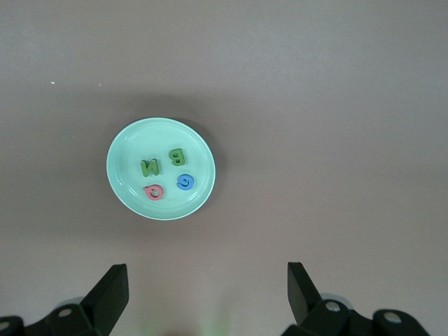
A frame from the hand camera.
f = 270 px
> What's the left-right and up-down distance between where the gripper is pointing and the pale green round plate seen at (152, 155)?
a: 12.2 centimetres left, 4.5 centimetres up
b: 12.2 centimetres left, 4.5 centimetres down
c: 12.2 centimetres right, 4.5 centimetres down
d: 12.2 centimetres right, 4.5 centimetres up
a
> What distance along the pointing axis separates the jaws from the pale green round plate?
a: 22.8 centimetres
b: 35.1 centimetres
b
